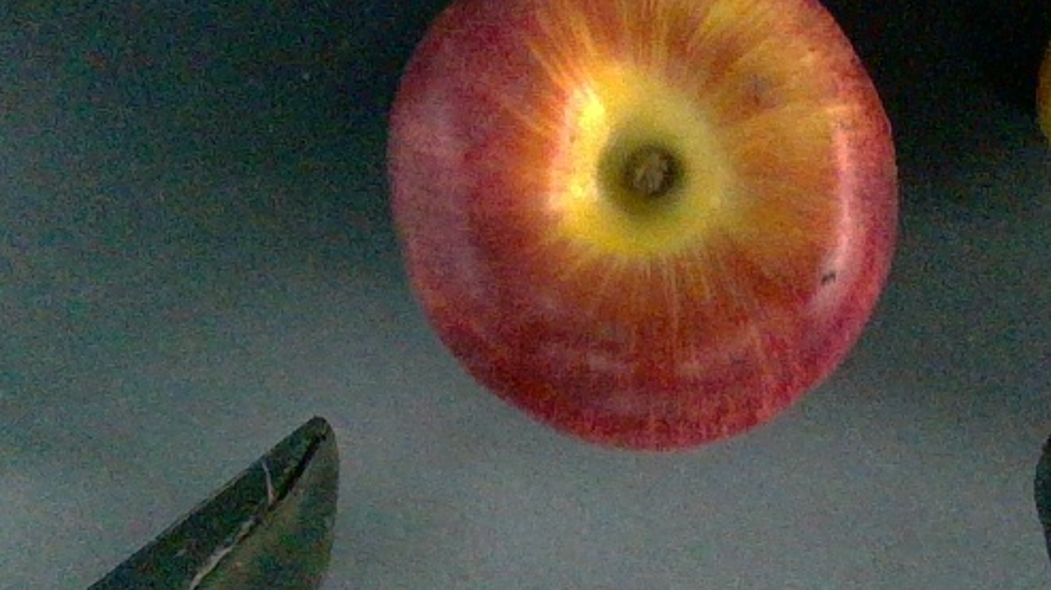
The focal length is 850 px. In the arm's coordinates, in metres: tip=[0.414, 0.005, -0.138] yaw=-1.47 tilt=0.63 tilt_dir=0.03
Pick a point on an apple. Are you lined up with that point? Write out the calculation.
Apple: pixel (642, 158)
Going straight down, the gripper lands at: (671, 445)
Gap right in the picture: about -0.004 m
Gap up in the picture: about 0.038 m
Picture right, in the arm's axes = (cos(yaw), sin(yaw)) = (cos(-1.47), sin(-1.47)) = (0.101, -0.995)
Picture up, in the arm's axes = (-sin(yaw), cos(yaw)) = (0.995, 0.101)
Move = gap right * picture right + gap up * picture up = -0.004 * (0.101, -0.995) + 0.038 * (0.995, 0.101) = (0.037, 0.008) m
Goal = tip + move = (0.414, 0.005) + (0.037, 0.008) = (0.451, 0.013) m
Length of the move = sqrt(0.037^2 + 0.008^2) = 0.038 m
Lined up (within 0.02 m)? 0.038 >= 0.02, so no
